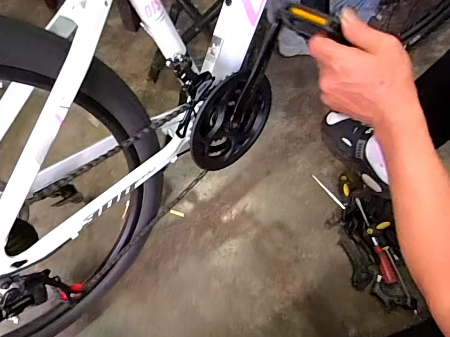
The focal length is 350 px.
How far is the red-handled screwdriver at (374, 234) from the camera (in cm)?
77.7
